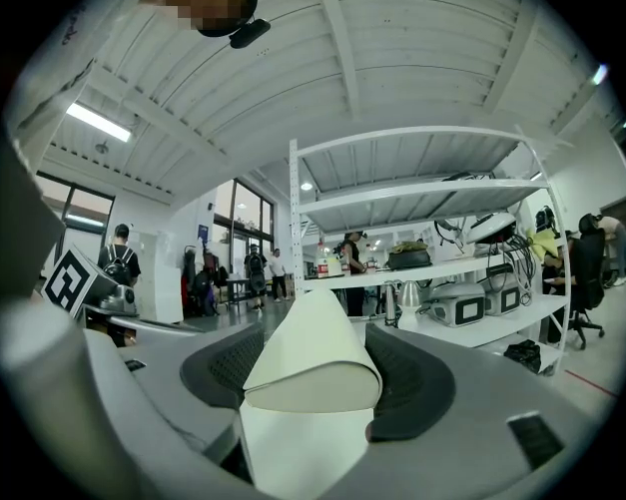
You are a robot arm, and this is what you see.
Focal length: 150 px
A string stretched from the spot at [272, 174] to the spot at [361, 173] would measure 4.66 m.
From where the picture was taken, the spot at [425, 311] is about 0.93 m away.
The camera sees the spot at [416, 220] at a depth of 1.10 m.
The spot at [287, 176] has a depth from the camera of 4.98 m.
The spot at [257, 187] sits 5.23 m from the camera.
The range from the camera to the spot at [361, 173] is 1.13 m.
